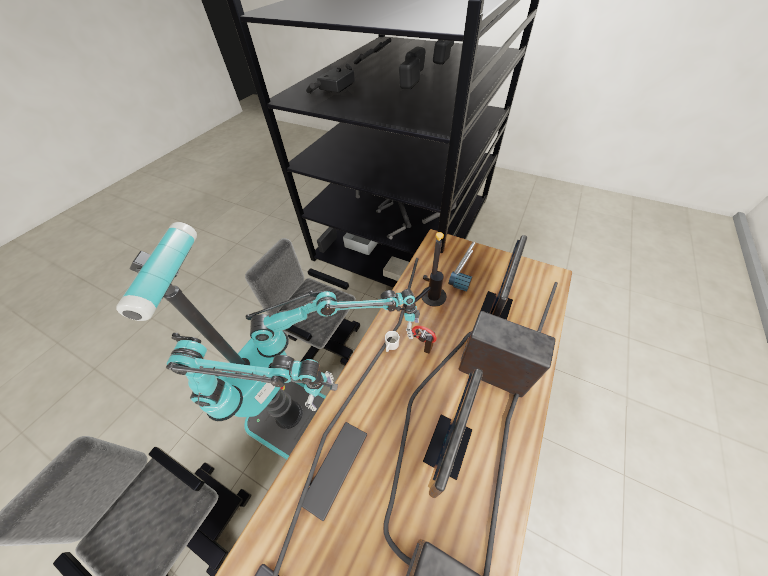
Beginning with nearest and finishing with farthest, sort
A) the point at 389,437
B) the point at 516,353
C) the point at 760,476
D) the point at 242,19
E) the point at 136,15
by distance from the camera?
the point at 516,353, the point at 389,437, the point at 242,19, the point at 760,476, the point at 136,15

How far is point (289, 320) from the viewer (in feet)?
4.89

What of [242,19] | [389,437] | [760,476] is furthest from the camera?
[760,476]

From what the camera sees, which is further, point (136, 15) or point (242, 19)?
point (136, 15)

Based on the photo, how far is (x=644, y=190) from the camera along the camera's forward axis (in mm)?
3915

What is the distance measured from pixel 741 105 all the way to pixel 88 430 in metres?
6.62

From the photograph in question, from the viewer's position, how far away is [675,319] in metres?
2.85

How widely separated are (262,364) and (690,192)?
16.732 feet

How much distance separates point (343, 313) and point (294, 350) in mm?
758

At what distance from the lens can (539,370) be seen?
56.77 inches

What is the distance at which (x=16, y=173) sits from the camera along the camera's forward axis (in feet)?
12.36

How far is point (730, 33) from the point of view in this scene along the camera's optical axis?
108.03 inches

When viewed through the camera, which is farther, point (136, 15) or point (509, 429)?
point (136, 15)

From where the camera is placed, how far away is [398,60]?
8.846 ft

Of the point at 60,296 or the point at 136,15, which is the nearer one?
the point at 60,296

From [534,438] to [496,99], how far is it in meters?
4.06

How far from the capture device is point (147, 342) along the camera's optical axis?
9.527 ft

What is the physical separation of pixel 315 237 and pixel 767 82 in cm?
469.8

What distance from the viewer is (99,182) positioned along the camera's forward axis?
4.52 metres

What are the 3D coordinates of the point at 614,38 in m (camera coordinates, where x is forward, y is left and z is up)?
(3.091, -2.340, 2.533)

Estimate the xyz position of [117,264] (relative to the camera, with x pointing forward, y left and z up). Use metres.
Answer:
(3.577, 3.130, 0.276)

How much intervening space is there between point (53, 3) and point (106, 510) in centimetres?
549.3

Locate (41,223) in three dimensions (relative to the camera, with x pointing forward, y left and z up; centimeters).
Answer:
(411.8, 463.2, 87.2)
